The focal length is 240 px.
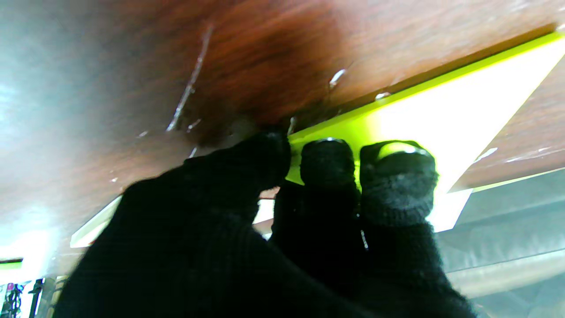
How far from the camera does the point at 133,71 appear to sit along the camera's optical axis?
6.8 centimetres

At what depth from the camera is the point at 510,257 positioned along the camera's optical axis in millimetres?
479

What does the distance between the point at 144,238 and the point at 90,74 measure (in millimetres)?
48

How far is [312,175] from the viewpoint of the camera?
109 mm

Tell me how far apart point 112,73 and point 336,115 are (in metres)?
0.081

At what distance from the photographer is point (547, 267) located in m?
0.454

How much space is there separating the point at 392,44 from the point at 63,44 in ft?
0.294

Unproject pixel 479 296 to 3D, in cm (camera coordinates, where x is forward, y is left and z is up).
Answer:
(47.5, -39.0, -28.1)

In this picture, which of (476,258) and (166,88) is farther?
(476,258)

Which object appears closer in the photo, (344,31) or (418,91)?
(344,31)

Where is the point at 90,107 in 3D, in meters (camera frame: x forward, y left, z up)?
(0.078, 0.063, 0.016)

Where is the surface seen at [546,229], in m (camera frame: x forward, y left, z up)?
(0.473, -0.526, -0.148)

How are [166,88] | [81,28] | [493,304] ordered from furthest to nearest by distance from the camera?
[493,304]
[166,88]
[81,28]

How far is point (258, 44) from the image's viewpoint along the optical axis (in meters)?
0.067

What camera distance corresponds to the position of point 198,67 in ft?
0.232

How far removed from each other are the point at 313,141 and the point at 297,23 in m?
0.057

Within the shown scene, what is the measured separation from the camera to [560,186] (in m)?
0.485

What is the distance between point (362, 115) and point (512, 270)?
609 mm

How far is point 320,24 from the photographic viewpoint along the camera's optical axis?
65mm

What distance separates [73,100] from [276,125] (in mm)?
70

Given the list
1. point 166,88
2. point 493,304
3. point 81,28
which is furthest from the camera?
point 493,304

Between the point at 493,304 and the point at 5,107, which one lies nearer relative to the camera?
the point at 5,107

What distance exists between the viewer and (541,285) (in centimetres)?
44.8
